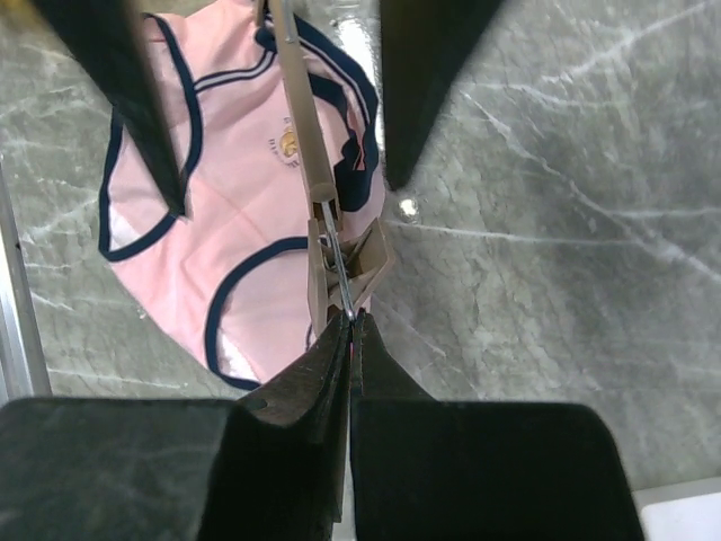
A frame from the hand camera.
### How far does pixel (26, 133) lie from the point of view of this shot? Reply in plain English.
The range from the camera to pixel (26, 133) is 314 mm.

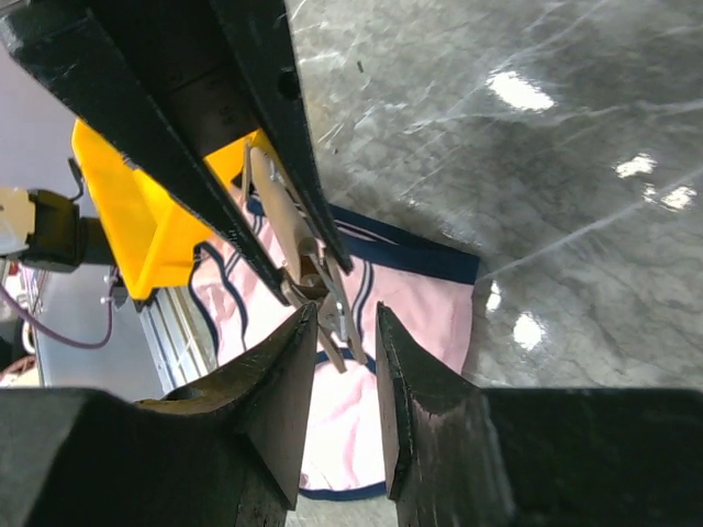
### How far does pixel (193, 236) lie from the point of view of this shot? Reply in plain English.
The range from the camera to pixel (193, 236) is 429 mm.

